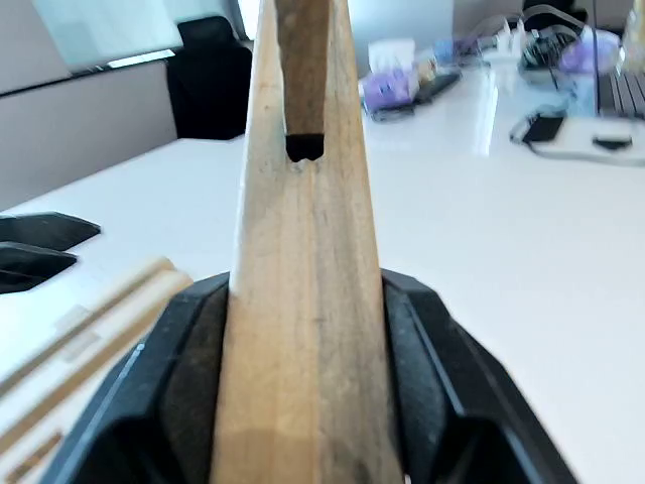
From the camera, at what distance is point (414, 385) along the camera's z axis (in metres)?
0.062

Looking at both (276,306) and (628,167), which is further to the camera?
(628,167)

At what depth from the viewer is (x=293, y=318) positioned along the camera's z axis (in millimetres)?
76

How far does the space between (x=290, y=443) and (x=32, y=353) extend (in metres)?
0.342

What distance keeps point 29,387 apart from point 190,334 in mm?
286

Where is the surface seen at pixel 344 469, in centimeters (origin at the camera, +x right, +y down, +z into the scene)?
(0.5, 4.2, 6.2)

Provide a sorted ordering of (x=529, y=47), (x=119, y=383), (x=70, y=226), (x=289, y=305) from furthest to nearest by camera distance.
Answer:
(x=529, y=47)
(x=70, y=226)
(x=289, y=305)
(x=119, y=383)

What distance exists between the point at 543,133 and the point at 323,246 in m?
0.568

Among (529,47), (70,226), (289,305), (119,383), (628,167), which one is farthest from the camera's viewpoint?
(529,47)

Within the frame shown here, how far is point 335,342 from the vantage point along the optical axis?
7.3 centimetres

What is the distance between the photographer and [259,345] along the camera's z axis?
74 millimetres

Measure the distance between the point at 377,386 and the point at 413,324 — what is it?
0.017 meters

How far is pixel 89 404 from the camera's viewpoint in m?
0.055

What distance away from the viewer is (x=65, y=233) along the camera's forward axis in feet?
0.677

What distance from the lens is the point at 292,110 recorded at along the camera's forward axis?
8.7 centimetres

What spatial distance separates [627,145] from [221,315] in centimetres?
58.2

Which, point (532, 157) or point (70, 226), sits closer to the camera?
point (70, 226)

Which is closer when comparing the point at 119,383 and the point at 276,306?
the point at 119,383

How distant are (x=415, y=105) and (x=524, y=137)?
12.73 inches

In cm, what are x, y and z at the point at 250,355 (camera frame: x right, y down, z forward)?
(-1.6, 2.3, 7.3)

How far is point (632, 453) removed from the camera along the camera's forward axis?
0.155 metres

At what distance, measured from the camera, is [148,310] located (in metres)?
0.302

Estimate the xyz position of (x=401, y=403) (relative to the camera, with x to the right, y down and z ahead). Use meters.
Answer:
(0.018, 0.031, 0.067)
